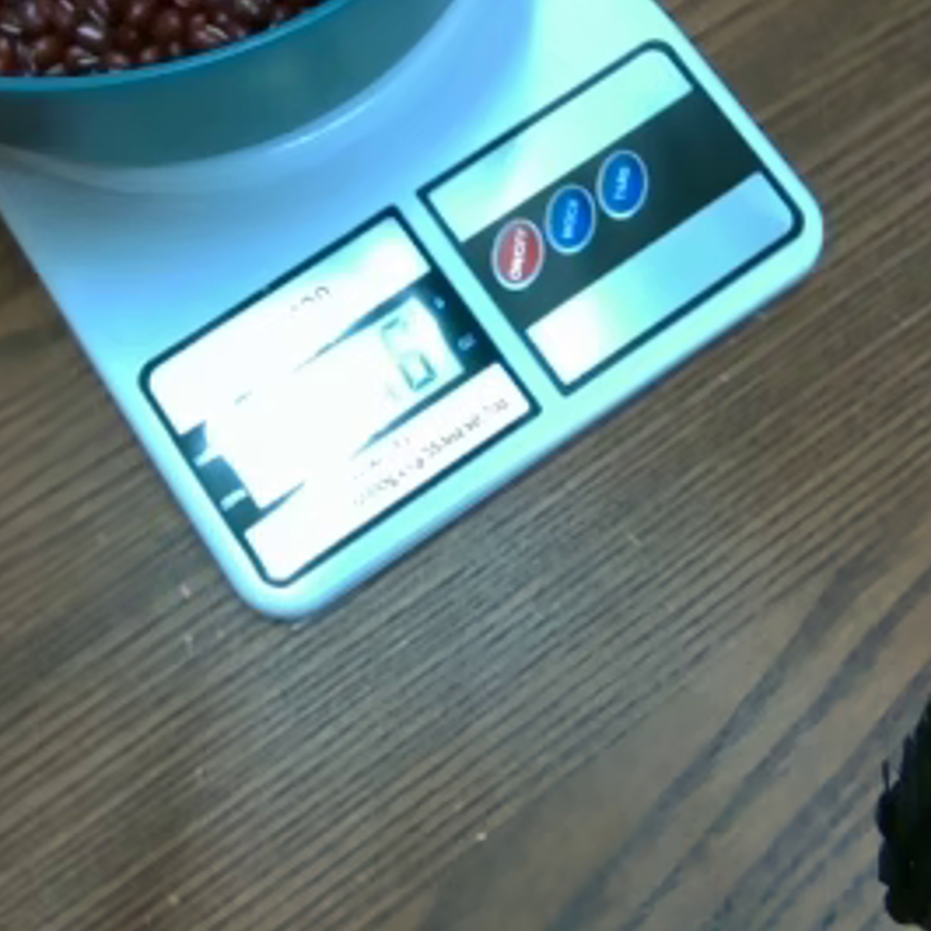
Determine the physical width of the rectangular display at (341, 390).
Approximately 6.7 cm.
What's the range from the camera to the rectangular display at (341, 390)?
Approximately 24.4 cm.
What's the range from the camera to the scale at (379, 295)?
Approximately 24.9 cm.
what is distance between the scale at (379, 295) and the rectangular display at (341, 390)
Approximately 2.3 cm.
